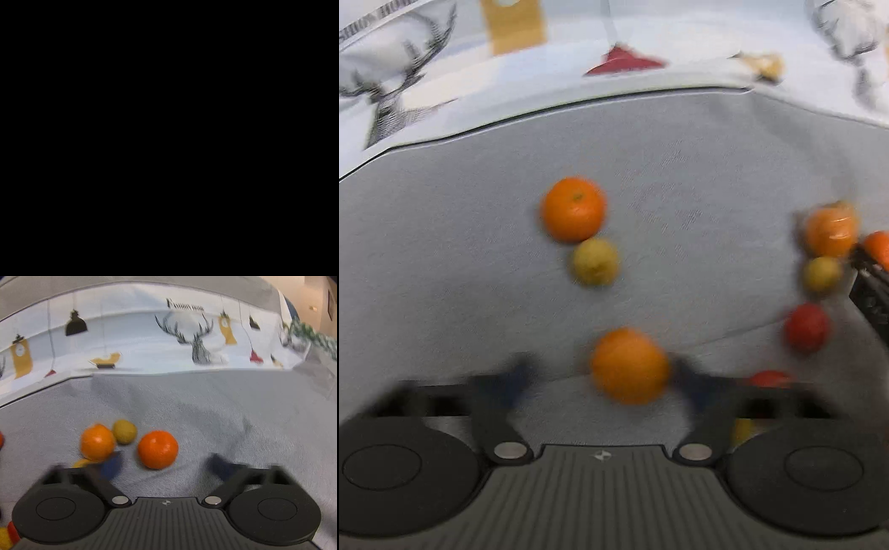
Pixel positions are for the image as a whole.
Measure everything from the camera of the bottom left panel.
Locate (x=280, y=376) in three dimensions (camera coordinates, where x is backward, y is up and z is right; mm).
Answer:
(-387, 128, 354)

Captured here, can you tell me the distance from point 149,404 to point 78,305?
30.3cm

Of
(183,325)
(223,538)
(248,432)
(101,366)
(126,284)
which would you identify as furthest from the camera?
(183,325)

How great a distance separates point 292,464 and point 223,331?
0.432 metres

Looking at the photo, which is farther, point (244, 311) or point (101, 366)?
point (244, 311)

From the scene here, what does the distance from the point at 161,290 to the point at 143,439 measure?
0.383 m

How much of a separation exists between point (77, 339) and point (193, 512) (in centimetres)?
39.0

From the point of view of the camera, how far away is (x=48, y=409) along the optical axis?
0.181 metres

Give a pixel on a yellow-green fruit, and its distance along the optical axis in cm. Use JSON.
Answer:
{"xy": [124, 431], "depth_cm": 15.3}

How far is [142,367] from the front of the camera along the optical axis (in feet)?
0.928

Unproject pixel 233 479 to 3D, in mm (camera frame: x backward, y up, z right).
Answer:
(-72, -32, 34)

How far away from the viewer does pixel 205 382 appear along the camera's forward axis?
0.280 metres

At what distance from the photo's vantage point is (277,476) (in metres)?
0.070

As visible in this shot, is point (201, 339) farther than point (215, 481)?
Yes

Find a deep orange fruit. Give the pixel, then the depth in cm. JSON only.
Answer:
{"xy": [157, 449], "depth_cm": 13.1}

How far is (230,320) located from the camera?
1.376 ft

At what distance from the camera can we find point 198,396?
0.766ft

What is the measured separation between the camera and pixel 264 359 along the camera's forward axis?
0.467 m

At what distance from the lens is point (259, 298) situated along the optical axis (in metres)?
0.442
